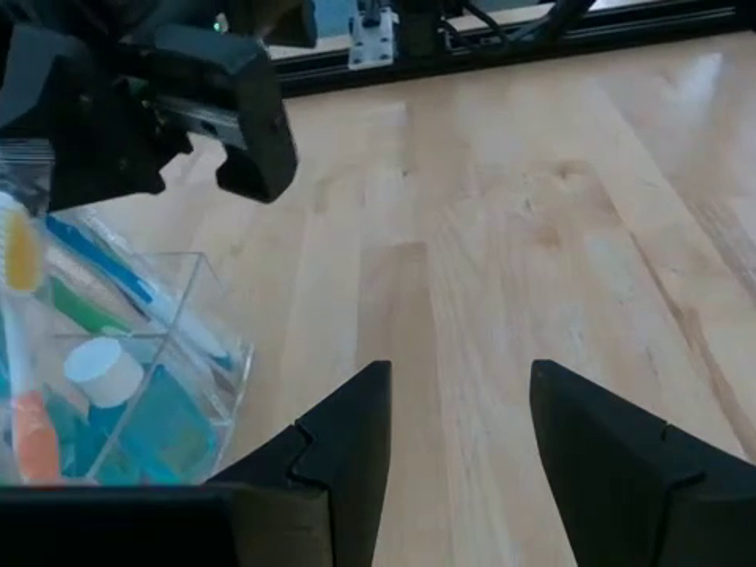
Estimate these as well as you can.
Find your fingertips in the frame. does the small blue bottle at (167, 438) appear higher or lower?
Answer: lower
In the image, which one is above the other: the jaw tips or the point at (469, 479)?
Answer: the jaw tips
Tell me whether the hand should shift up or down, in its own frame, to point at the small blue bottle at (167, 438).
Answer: down
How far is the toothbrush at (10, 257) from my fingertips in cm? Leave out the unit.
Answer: 13.8
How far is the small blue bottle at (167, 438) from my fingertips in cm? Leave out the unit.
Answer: 18.1
